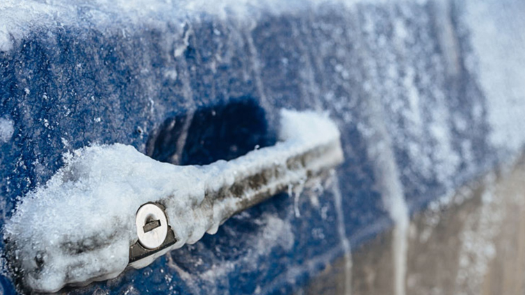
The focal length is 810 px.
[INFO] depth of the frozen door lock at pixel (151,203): 38cm
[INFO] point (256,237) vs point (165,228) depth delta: 8cm
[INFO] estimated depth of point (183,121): 44cm
